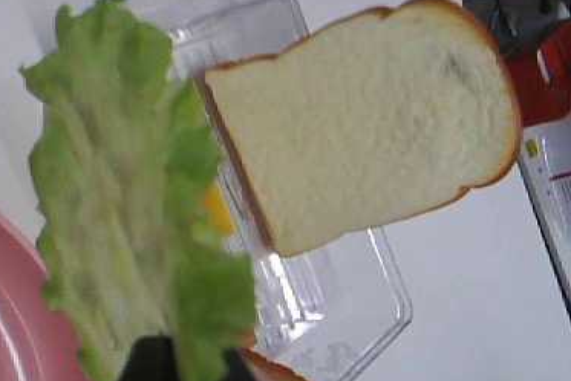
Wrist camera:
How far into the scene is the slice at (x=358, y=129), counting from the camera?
about 36.2 cm

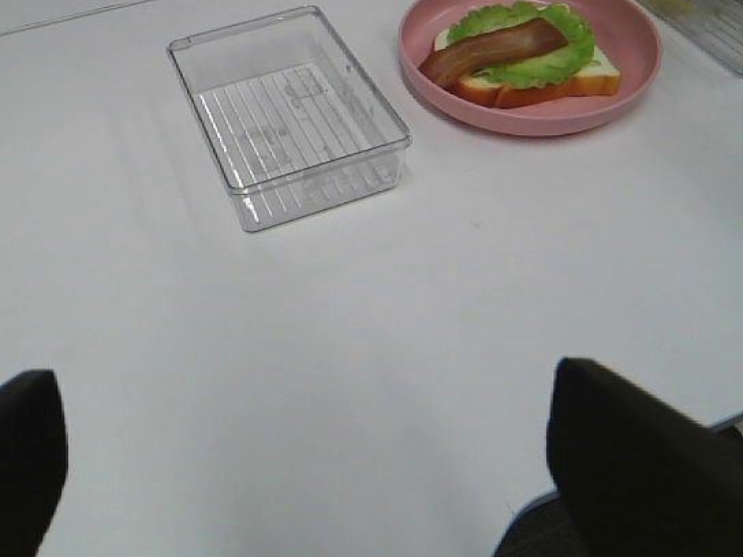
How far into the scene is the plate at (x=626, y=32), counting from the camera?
about 57.4 cm

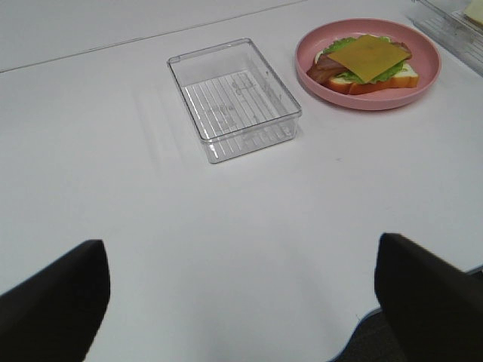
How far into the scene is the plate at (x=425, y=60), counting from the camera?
about 56.2 cm

